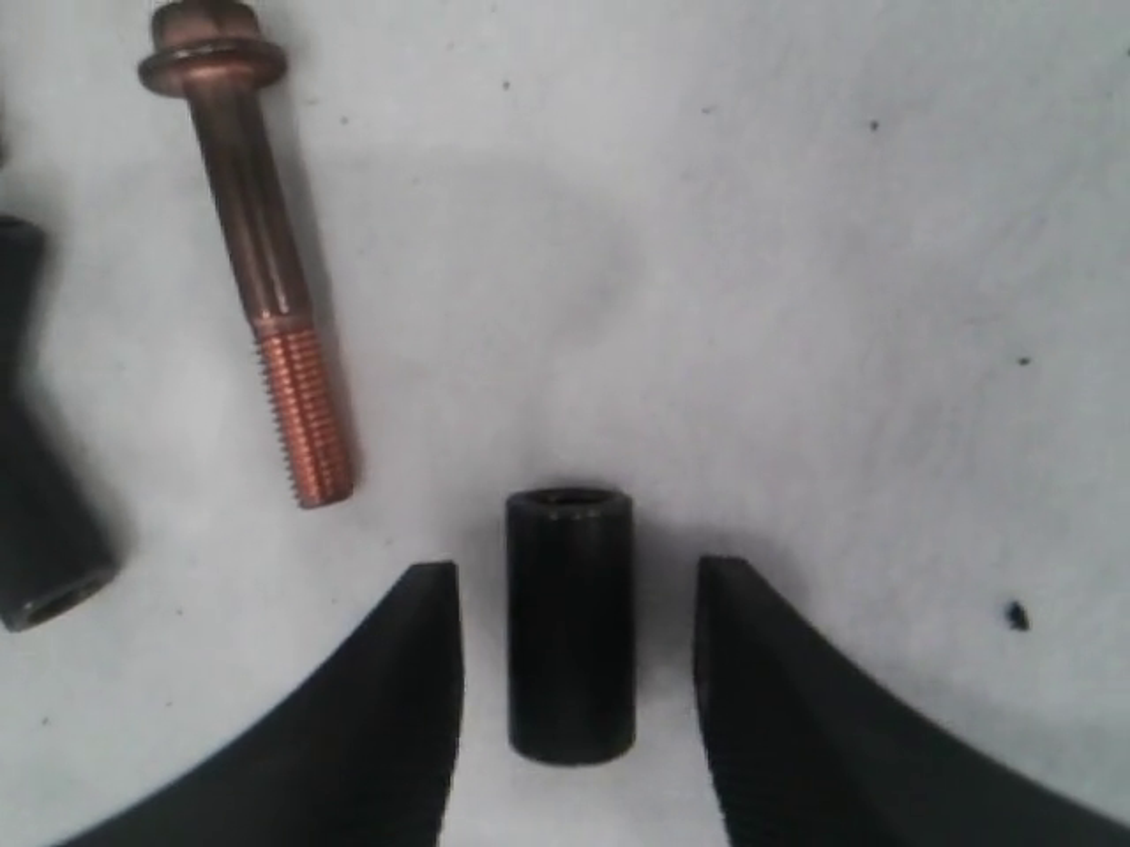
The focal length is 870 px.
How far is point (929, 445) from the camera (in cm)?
12.0
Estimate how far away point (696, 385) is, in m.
0.126
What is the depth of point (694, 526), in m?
0.128
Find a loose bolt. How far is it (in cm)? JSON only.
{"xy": [258, 247], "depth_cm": 12.7}
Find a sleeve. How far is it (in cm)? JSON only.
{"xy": [571, 636], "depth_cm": 11.6}
